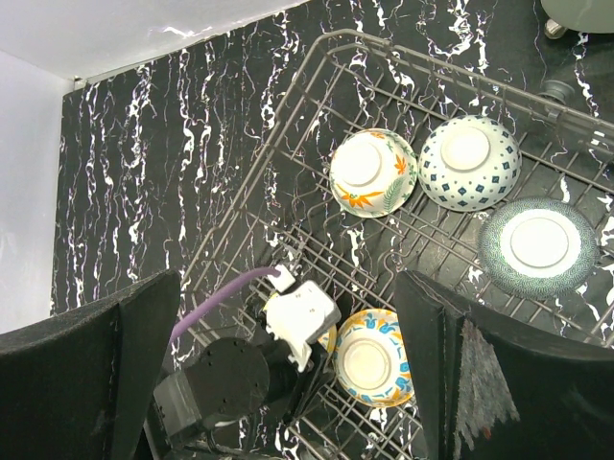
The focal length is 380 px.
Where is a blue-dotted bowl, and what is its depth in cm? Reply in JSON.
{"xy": [470, 162], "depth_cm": 40.5}
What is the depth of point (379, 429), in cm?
48.1
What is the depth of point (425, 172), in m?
0.442
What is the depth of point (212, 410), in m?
0.273
